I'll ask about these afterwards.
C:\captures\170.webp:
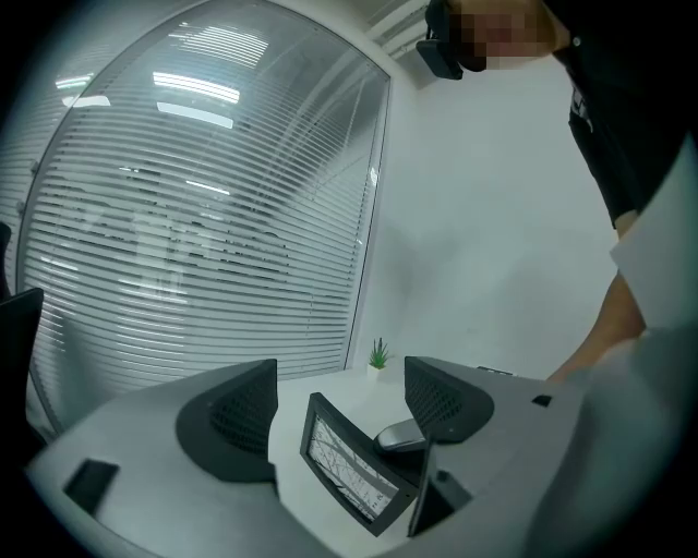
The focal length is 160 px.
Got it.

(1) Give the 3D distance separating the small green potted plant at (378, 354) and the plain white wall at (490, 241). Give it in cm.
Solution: 58.2
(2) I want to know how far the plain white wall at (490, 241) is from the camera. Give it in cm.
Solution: 48.6
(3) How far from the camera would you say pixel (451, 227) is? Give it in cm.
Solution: 60.0
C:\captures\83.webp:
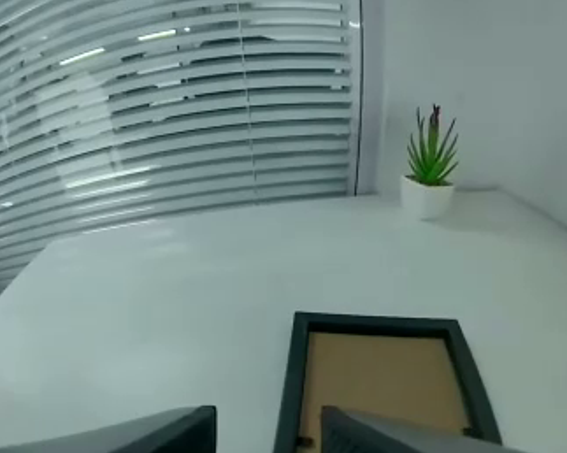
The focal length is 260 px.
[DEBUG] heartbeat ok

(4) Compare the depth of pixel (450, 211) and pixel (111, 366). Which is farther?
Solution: pixel (450, 211)
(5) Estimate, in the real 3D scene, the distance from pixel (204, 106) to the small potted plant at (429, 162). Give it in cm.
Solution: 30.3
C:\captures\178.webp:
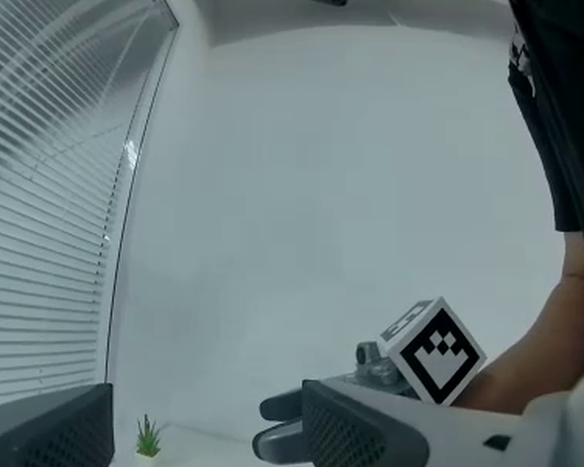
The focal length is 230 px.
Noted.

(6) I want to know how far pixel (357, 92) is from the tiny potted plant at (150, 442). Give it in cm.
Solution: 143.8
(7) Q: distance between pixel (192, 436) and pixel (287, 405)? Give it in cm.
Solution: 59.9
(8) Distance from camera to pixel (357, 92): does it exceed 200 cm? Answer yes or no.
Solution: no
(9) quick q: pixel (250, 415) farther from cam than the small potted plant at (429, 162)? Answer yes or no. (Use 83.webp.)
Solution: no
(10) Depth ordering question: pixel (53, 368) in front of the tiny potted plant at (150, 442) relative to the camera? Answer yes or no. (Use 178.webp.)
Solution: yes
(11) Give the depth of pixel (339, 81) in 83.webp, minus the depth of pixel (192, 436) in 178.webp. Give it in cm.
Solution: -14.5
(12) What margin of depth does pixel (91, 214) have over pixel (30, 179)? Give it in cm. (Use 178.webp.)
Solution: 15.5
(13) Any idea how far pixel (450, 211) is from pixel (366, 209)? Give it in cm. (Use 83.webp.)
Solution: 12.7
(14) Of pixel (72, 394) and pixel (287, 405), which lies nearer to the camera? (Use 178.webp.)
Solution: pixel (72, 394)
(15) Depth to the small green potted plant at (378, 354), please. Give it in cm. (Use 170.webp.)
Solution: 52.4
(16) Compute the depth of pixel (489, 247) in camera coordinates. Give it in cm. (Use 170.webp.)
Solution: 48.8
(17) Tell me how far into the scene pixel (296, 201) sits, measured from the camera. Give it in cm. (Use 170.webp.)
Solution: 42.4
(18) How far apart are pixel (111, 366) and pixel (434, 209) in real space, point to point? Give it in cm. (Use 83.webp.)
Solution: 38.2
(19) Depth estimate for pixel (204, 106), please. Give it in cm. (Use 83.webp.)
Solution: 34.5
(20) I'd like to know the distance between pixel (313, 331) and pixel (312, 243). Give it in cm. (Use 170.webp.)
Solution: 26.1
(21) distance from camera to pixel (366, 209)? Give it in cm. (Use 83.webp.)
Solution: 35.7
